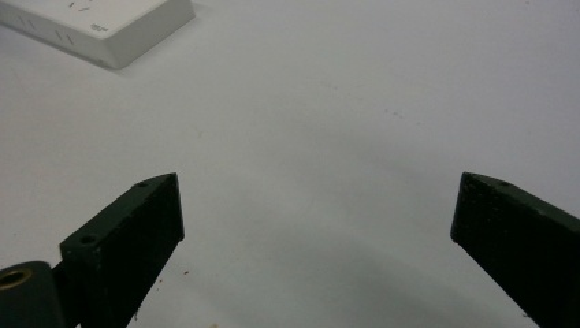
the power strip near (103, 21) observed depth:
203 millimetres
point (487, 171) to the power strip near (103, 21) straight line:
258 millimetres
point (104, 115) depth from viewpoint:
183 millimetres
more remote of point (489, 245) and point (337, 159):
point (337, 159)
depth of point (252, 157):
162 millimetres
lens-to-point (214, 100) distance:
190 millimetres
point (482, 157) distance from viewpoint:
160 millimetres
lens-to-point (487, 171) distance:
155 millimetres
